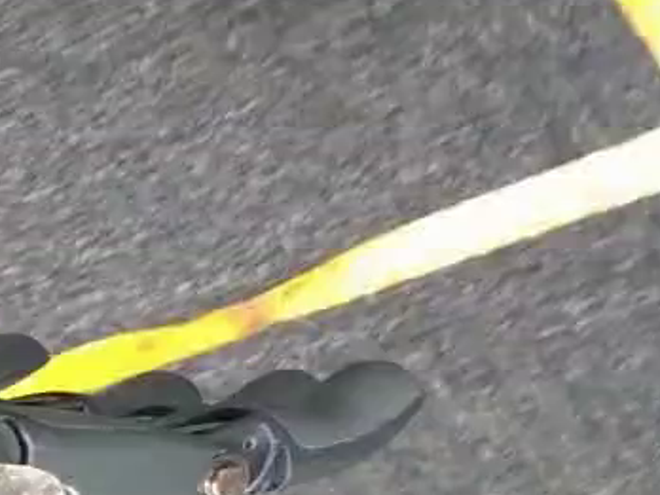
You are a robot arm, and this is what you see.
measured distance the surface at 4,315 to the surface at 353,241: 198mm
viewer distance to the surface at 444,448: 430mm
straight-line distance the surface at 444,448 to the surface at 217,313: 129mm
